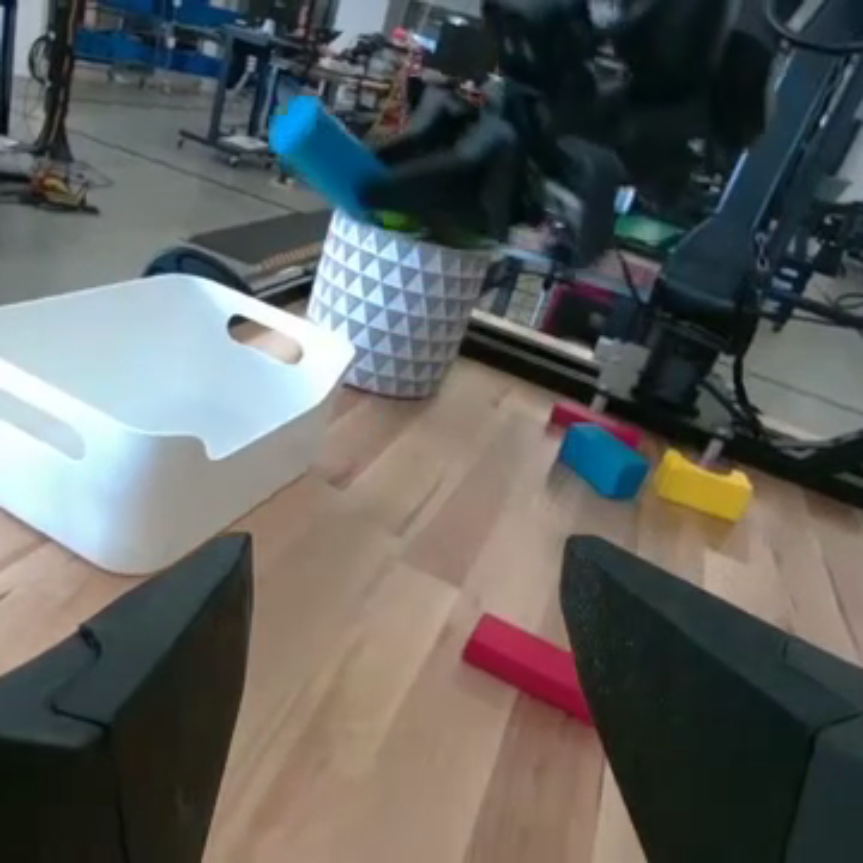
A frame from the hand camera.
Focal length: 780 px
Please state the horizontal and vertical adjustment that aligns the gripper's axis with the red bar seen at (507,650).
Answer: To center the red bar seen at (507,650) on the tool axis, the gripper moves 6.1 centimetres to the right and 16.0 centimetres down.
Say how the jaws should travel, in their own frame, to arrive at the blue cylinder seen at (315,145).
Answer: It's 2.8 centimetres to the left, 6.1 centimetres up and 28.7 centimetres forward.
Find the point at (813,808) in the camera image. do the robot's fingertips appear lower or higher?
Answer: In the camera image, the robot's fingertips appear higher than the point at (813,808).
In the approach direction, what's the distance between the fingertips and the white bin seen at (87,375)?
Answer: I'd say 33.8 centimetres.
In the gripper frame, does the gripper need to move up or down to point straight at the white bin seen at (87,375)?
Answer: To aim directly at the white bin seen at (87,375), the end effector must shift, in its own frame, down.
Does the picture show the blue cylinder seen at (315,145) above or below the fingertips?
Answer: The blue cylinder seen at (315,145) appears above the fingertips in the picture.
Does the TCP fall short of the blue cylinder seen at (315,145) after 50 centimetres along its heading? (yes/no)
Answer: no
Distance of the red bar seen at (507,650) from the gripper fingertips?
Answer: 27.0 centimetres away.
